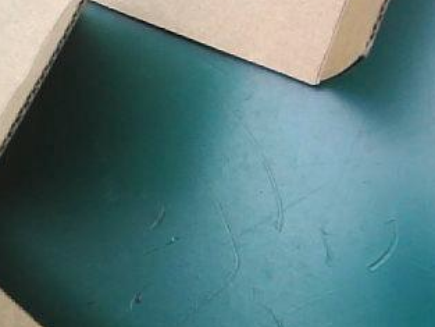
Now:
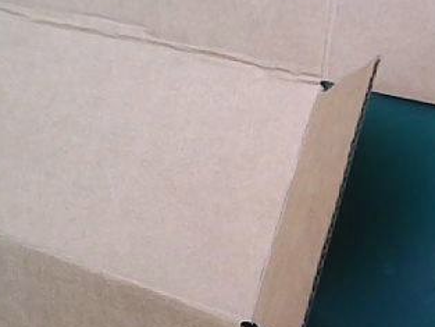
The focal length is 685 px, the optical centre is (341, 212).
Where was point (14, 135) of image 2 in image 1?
out of view
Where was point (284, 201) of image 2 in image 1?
[9, 107]
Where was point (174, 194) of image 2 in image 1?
out of view
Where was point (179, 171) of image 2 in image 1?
out of view
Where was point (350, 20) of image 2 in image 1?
out of view
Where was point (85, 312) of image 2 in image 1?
out of view
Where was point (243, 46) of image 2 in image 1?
out of view
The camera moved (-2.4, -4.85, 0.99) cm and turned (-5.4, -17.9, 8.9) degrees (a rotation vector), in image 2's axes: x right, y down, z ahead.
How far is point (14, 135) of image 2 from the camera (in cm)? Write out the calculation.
Match in image 1: out of view, so can't triangulate
Depth ≈ 34.0 cm
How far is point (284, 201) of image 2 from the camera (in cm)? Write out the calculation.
Match in image 1: (9, 107)
Lens distortion: small
Corrected for the turn = (9, 107) rotated by (5.4, 17.9, -8.9) degrees = (226, 86)
Shift in y = 86 - 201 = -115 px
Pixels from centre = 86 - 212 = -126 px
Depth = (focal length * move down - pixels from centre * move ahead) / shift = (685 * (-4.85) - (-126) * 0.99) / (-115) = (-3322.25 - (-124.74)) / (-115) = -3197.51 / (-115) = 27.8 cm
